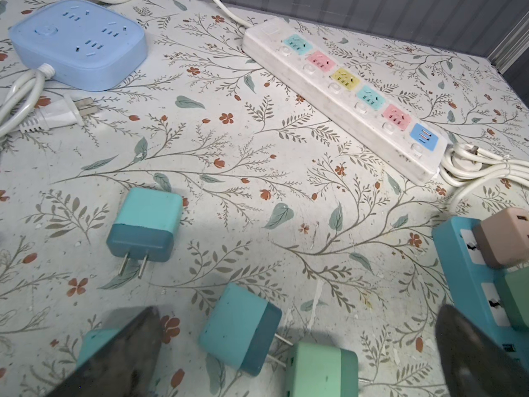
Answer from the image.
<question>Going to the short turquoise plastic power strip and then back again, does the gripper move leftward first, in the camera's view?</question>
<answer>No</answer>
<question>Which way should I push the short turquoise plastic power strip to get it farther from the blue cube socket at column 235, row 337: left or right, from the camera's view?</question>
<answer>Right</answer>
<question>If a depth map placed the blue cube socket at the distance where the short turquoise plastic power strip really is, would the mapped distance for the blue cube socket be too low or too high?</question>
<answer>Too high</answer>
